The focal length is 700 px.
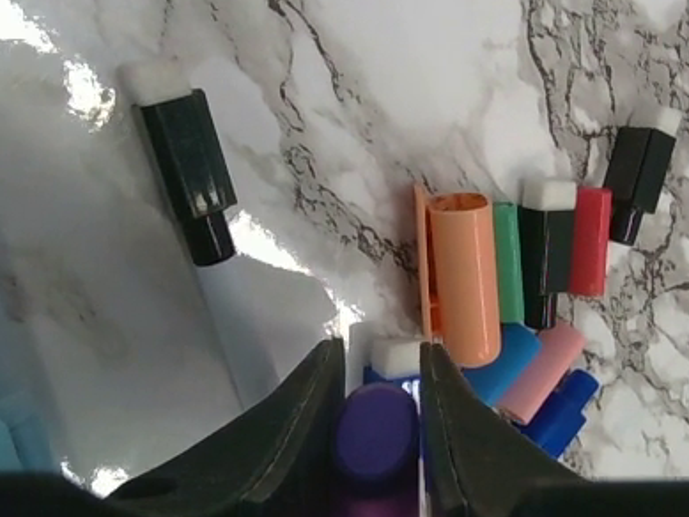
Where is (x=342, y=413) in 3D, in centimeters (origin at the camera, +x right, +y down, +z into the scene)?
(0.0, 2.8, 12.4)

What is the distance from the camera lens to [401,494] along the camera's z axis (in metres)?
0.116

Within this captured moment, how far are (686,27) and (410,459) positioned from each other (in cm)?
16.3

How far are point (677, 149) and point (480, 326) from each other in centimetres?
10.1

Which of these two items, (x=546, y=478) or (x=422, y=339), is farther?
(x=422, y=339)

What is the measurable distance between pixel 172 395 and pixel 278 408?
0.183ft

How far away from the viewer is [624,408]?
0.727 ft

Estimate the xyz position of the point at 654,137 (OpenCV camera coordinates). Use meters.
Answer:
(0.087, -0.034, 0.187)

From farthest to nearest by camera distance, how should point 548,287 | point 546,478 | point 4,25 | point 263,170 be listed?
point 548,287, point 263,170, point 4,25, point 546,478

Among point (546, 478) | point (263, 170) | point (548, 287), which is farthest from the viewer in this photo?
point (548, 287)

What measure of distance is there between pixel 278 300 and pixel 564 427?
0.093m

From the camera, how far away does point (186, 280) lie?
0.496 feet

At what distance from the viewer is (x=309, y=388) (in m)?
0.116

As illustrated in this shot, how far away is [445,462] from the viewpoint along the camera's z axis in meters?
0.084

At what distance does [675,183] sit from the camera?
212 mm

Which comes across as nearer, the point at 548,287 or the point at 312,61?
the point at 312,61

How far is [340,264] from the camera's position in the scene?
0.166 metres

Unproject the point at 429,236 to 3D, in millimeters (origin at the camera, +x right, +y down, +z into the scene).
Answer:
(20, -5, 164)

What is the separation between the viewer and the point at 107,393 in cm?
14.9

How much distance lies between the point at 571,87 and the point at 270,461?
5.62 inches

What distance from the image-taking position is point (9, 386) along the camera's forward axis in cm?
12.8

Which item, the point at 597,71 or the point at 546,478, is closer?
the point at 546,478

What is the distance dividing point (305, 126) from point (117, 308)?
0.182ft
